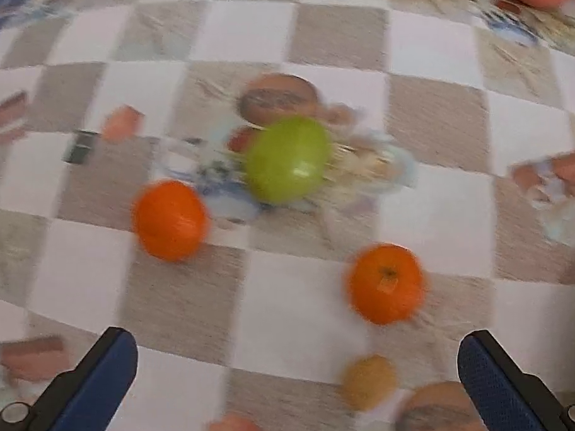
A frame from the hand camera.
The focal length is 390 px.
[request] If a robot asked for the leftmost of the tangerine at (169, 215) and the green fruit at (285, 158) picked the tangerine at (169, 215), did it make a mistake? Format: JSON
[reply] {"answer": "no"}
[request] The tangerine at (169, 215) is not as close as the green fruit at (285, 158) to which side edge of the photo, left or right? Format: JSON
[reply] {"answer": "right"}
